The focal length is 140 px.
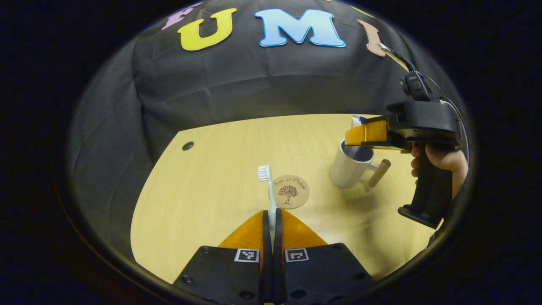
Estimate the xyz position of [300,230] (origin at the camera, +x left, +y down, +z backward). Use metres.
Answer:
(-0.024, 0.066, -0.090)

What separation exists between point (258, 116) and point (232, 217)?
0.48 m

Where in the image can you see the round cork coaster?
(290, 191)

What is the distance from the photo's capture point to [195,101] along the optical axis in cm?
51.2

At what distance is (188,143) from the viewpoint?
50.8cm

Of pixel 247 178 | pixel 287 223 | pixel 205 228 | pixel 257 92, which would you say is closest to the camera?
pixel 287 223

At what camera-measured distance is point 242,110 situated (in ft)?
1.84

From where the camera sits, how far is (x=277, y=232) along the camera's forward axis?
8.7 cm

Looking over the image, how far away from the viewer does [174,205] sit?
0.29 meters

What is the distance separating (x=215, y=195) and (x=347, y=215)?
1.060 feet

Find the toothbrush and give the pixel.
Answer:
(271, 190)

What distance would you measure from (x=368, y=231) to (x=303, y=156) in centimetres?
29.5

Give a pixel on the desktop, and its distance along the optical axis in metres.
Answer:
[203,190], 0.323 metres

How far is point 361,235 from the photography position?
0.647 ft

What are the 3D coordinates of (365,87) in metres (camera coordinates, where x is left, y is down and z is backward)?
(-0.449, -0.370, -0.439)

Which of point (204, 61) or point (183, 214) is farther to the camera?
point (204, 61)

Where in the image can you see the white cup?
[352, 166]

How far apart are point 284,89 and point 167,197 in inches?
24.76

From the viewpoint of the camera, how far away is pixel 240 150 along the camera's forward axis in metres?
0.43

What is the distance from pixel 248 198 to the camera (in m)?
0.30

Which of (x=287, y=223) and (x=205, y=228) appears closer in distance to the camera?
(x=287, y=223)
